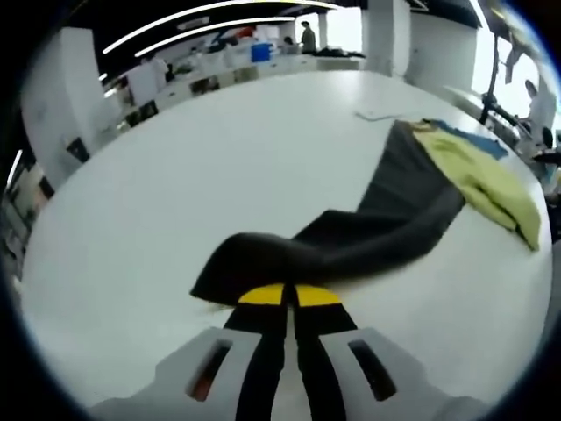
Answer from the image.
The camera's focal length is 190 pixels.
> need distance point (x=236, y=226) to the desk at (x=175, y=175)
15.5 cm
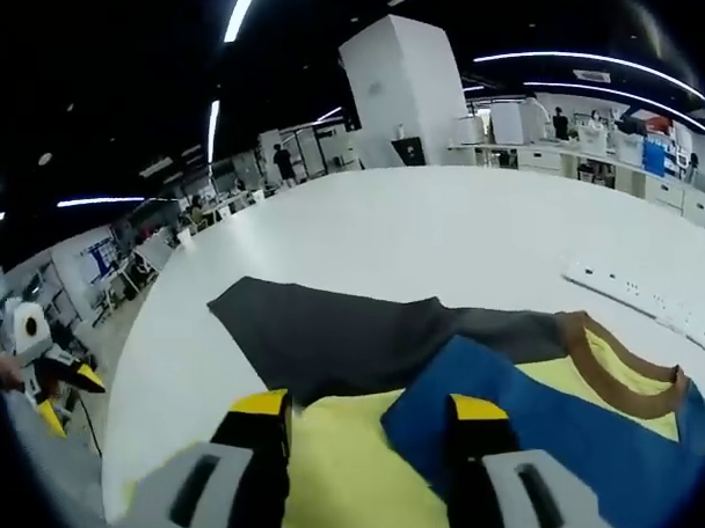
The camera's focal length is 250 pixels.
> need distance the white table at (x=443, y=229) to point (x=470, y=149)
238.1 cm
